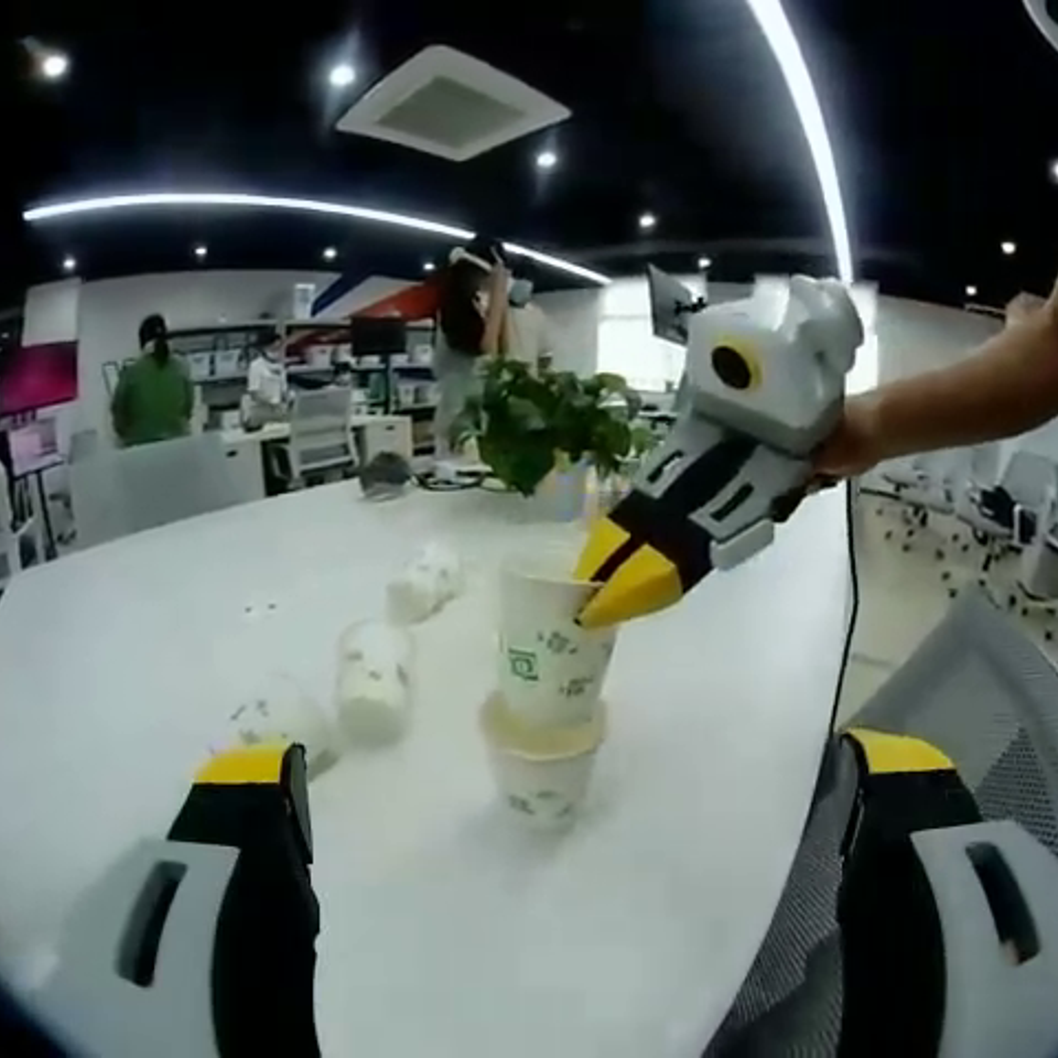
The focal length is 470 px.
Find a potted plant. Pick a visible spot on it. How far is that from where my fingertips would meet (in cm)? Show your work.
Where the fingertips would meet: pixel (562, 709), depth ≈ 12.4 cm
Potted plant: pixel (538, 424), depth ≈ 79.0 cm
Ahead = object depth - fingertip depth = 79.0 - 12.4 = 66.6 cm
Right of the fingertips ≈ -5.3 cm
Down from the fingertips ≈ -23.3 cm
Distance = sqrt(ahead^2 + right^2 + down^2) = sqrt(66.6^2 + (-5.3)^2 + (-23.3)^2) = 70.8 cm
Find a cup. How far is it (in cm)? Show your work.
Location: (552, 662)
Opposite edges: (499, 639), (613, 639)
Span in the image = 613 - 499 = 114 px
Physical span ≈ 5.8 cm
Depth = focal length * physical span / span in the image = 470 * 5.8 / 114 = 23.9 cm
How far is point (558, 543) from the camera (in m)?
0.782
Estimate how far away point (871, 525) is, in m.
3.856
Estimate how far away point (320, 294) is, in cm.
481.7
